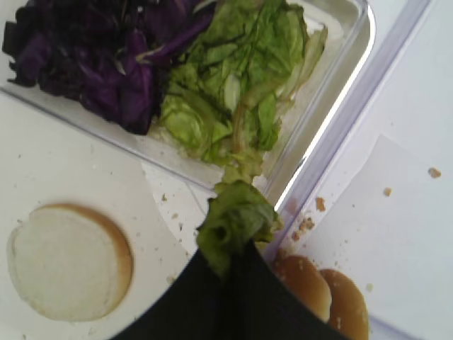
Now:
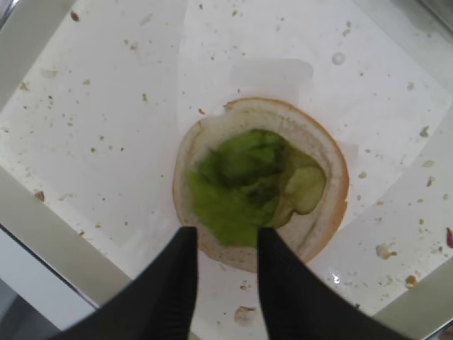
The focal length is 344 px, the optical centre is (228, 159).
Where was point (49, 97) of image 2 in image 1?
out of view
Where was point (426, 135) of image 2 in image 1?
[166, 200]
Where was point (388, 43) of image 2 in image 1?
[119, 151]
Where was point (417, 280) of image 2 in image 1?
hidden
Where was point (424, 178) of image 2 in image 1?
[176, 227]
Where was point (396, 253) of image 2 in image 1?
hidden
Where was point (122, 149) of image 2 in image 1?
out of view
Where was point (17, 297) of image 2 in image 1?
out of view
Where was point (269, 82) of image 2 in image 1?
[55, 193]
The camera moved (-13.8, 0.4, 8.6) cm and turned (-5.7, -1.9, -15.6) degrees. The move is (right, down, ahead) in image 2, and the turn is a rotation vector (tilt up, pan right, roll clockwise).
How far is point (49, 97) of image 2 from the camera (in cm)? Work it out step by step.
Match in image 1: out of view, so can't triangulate
Depth ≈ 19.1 cm
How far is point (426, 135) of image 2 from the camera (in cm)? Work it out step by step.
Match in image 1: (166, 200)
Lens distortion: small
Without the rotation = (166, 200) rotated by (5.7, 1.9, 15.6) degrees = (174, 149)
Parallax in x = 174 - 426 = -252 px
Pixels from centre = 174 - 228 = -54 px
Depth = (focal length × move right - pixels from centre × move ahead) / parallax = (344 × (-13.8) - (-54) × 8.6) / (-252) = (-4747.2 - (-464.4)) / (-252) = -4282.8 / (-252) = 17.0 cm
